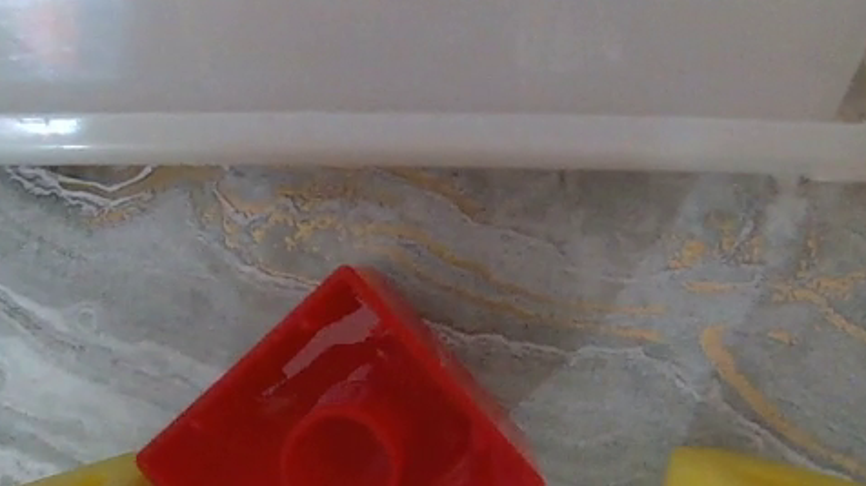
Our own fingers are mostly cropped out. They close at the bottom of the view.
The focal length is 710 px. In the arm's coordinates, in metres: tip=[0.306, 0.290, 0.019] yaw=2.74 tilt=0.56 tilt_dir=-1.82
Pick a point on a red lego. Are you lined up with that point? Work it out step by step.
Red lego: pixel (346, 466)
Spot straight below the gripper: (423, 482)
Error right in the image: about -0.007 m
Error up in the image: about 0.006 m
Image right, in the arm's axes = (cos(yaw), sin(yaw)) = (cos(2.74), sin(2.74)) = (-0.920, 0.391)
Image up, in the arm's axes = (-sin(yaw), cos(yaw)) = (-0.391, -0.920)
Move = error right * image right + error up * image up = -0.007 * (-0.920, 0.391) + 0.006 * (-0.391, -0.920) = (0.004, -0.008) m
New position = tip + move = (0.306, 0.290) + (0.004, -0.008) = (0.310, 0.282) m
Distance to move = sqrt(0.004^2 + (-0.008)^2) = 0.009 m
Lined up (within 0.02 m)? 0.009 < 0.02, so yes
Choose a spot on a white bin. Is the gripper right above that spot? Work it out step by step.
White bin: pixel (677, 2)
Spot straight below the gripper: (423, 482)
Error right in the image: about 0.025 m
Error up in the image: about 0.048 m
Image right, in the arm's axes = (cos(yaw), sin(yaw)) = (cos(2.74), sin(2.74)) = (-0.920, 0.391)
Image up, in the arm's axes = (-sin(yaw), cos(yaw)) = (-0.391, -0.920)
Move = error right * image right + error up * image up = 0.025 * (-0.920, 0.391) + 0.048 * (-0.391, -0.920) = (-0.042, -0.034) m
New position = tip + move = (0.306, 0.290) + (-0.042, -0.034) = (0.264, 0.256) m
Distance to move = sqrt((-0.042)^2 + (-0.034)^2) = 0.054 m
Lined up (within 0.02 m)? 0.054 >= 0.02, so no
